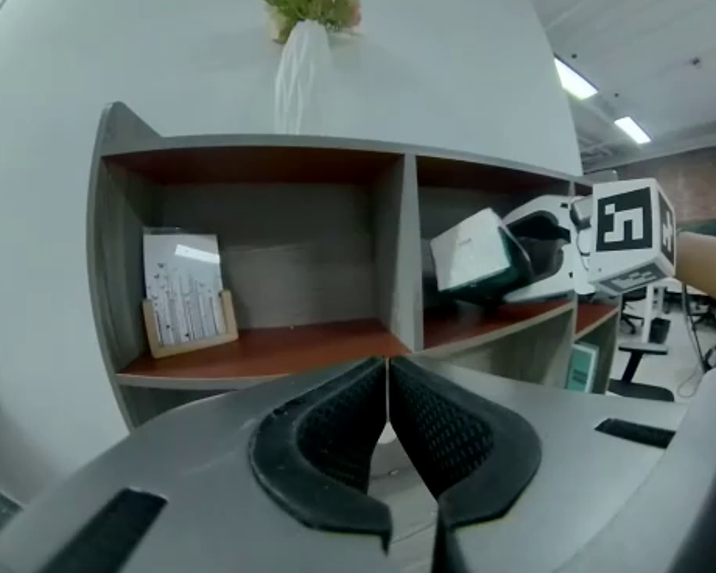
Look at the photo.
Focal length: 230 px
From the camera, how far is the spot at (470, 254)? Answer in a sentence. The range from the camera to the spot at (470, 254) is 23.2 centimetres.
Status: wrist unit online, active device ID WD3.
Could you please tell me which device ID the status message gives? Device ID WD3
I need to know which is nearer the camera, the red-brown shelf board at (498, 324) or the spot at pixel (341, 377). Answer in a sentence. In the comparison between the red-brown shelf board at (498, 324) and the spot at pixel (341, 377), the closer to the camera is the spot at pixel (341, 377).
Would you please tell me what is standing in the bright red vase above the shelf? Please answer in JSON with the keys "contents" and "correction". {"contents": "greenery or flowers", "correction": "the vase is white, not bright red"}
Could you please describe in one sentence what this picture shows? A gripper faces a grey shelf unit with reddish-brown boards, where a card sits in a wooden stand on the left and a second gripper with a black-and-white marker cube holds a white and dark green object on the right.
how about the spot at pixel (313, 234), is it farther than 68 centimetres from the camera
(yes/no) no
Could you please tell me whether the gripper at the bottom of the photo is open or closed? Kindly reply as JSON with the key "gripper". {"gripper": "closed"}
